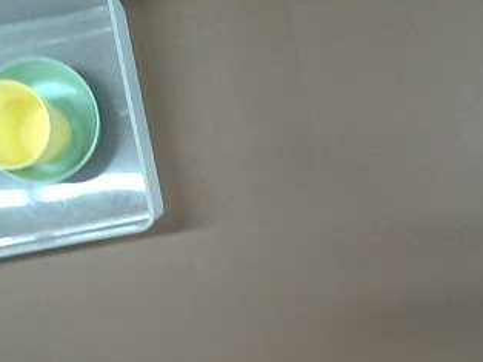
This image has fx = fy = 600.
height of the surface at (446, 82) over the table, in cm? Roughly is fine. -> Its height is 0cm.
